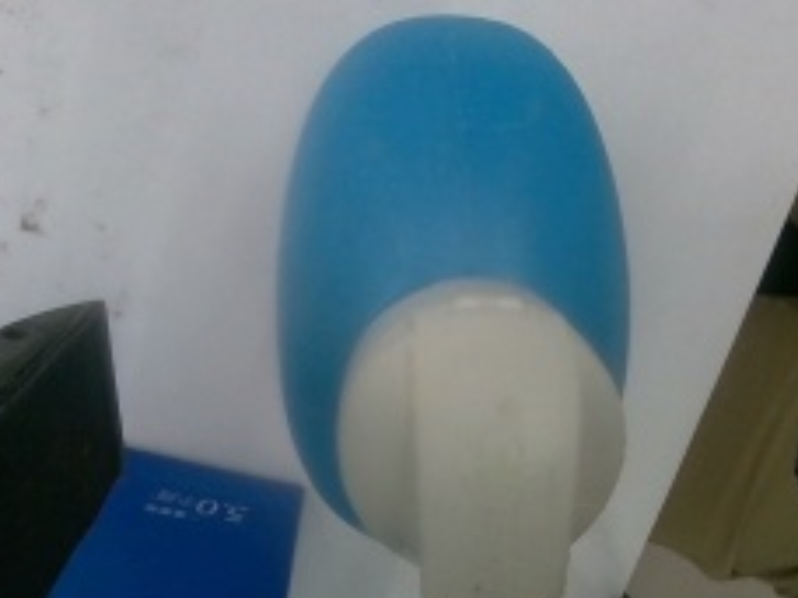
Does the white cap at 481,410 have a width larger than 13 mm? Yes or no?
Yes

